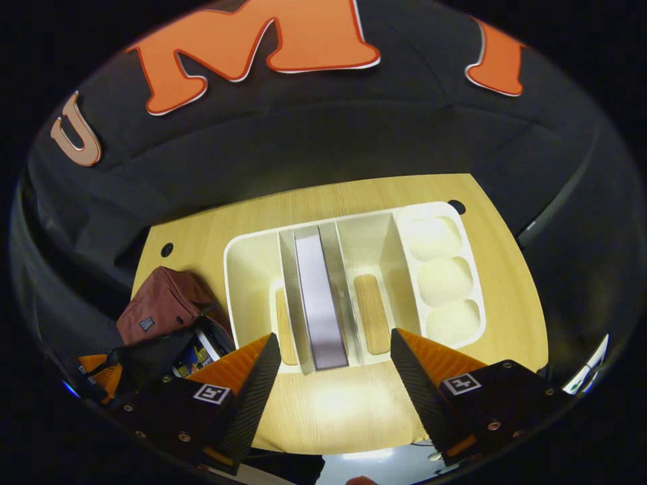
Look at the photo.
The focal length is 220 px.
[request] Which is more close to camera, the spot at (302, 114) or the spot at (300, 164)?
[reply] spot at (302, 114)
[request] In this image, which is closer: the schoolbag at (162, 303) or the spot at (339, 411)?
[reply] spot at (339, 411)
[request] Identify whichever of the bookshelf at (249, 269) and the spot at (432, 240) lies farther from the camera.
[reply] bookshelf at (249, 269)
